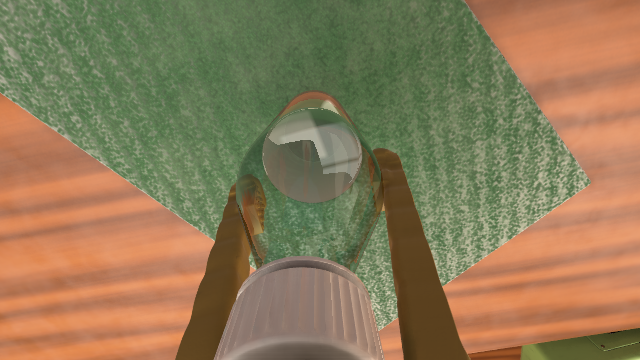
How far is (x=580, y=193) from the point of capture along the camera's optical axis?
13.41 inches

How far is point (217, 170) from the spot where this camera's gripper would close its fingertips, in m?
0.181

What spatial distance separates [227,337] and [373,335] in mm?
26

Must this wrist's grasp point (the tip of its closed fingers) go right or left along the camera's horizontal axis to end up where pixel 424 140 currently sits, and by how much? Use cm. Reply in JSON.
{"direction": "right", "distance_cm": 11.9}

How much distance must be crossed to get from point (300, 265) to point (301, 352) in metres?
0.018

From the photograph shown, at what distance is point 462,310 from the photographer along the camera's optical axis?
41.4 centimetres

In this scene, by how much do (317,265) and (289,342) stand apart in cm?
1.8

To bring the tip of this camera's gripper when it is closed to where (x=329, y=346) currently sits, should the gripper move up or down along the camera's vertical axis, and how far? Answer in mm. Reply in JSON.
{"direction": "down", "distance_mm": 25}

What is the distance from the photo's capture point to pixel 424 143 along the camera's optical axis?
30.4 cm

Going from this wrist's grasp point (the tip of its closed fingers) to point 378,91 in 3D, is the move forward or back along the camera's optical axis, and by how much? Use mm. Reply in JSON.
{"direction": "forward", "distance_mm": 108}

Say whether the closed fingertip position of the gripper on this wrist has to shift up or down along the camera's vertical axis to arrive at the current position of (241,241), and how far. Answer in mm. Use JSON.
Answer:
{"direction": "down", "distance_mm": 26}

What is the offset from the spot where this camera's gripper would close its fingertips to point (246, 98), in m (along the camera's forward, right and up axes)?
(0.109, -0.074, 0.085)

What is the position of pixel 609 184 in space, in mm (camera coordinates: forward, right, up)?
(336, 357, -6)

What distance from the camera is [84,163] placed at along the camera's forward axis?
0.315 metres

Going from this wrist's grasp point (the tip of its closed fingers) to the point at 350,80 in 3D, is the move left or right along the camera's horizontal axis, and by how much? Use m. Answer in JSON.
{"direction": "right", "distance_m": 0.034}

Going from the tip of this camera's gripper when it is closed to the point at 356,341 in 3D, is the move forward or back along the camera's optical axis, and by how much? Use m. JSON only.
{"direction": "back", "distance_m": 0.130}

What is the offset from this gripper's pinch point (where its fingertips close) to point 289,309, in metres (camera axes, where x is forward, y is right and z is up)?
(-0.127, -0.003, -0.022)

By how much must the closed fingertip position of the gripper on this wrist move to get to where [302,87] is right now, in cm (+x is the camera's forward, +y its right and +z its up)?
(10.6, -1.5, 9.5)

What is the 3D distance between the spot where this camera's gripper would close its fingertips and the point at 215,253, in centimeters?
8.3

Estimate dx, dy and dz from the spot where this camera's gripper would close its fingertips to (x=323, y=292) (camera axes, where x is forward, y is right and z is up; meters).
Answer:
(-0.124, 0.003, -0.020)
